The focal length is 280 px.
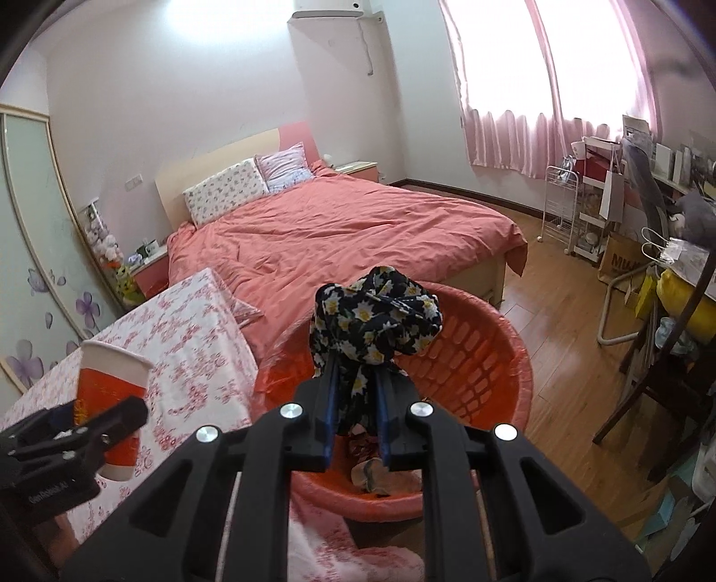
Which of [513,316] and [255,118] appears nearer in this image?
[513,316]

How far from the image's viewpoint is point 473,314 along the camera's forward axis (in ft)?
1.001

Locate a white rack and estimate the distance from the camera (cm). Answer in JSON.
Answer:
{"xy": [559, 202], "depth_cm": 167.6}

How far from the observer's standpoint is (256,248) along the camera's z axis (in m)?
1.280

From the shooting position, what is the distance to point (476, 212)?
3.527ft

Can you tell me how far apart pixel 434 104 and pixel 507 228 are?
2.093 metres

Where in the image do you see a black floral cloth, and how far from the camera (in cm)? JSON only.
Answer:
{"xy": [373, 320], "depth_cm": 10.4}

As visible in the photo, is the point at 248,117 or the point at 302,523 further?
the point at 248,117

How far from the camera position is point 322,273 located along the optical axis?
2.934ft

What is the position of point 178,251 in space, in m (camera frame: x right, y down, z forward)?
(-1.222, -0.280, 1.587)

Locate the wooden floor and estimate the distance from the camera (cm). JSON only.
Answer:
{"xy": [554, 323], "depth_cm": 108.7}

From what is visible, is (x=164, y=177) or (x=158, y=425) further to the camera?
(x=164, y=177)

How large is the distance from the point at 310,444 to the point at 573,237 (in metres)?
2.077

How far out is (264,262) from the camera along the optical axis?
110.5 cm

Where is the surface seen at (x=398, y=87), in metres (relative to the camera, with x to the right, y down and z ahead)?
(0.484, -2.341, 2.475)

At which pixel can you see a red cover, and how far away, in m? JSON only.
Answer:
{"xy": [340, 233], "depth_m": 1.193}

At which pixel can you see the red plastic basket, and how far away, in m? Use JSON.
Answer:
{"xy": [469, 358], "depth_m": 0.333}

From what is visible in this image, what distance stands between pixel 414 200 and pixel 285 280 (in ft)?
2.637

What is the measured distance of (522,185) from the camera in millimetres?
1970

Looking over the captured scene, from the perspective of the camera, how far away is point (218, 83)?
170.7 centimetres

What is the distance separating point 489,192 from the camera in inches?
91.76

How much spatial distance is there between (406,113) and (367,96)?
483mm
